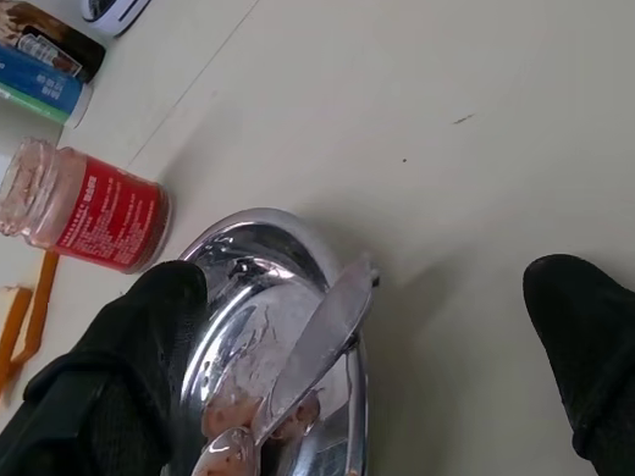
depth of the point at (220, 408) relative to the point at (491, 245), how much more
Give it in inches. Round it.
2 inches
How far apart, point to point, are the point at (43, 143) and the point at (90, 366), in inches? Round it.
9 inches
please estimate depth for the point at (14, 173)
Give it in inches. Round it.
10 inches
I want to know how far the point at (136, 123) is from the camera. Give it in inches. Round it.
16 inches
Find the distance between the point at (491, 245) and the point at (136, 123). Give it in inches. Round it.
14 inches
How far does the point at (219, 144) lie from the point of view of this shot, in inches? Round it.
11 inches
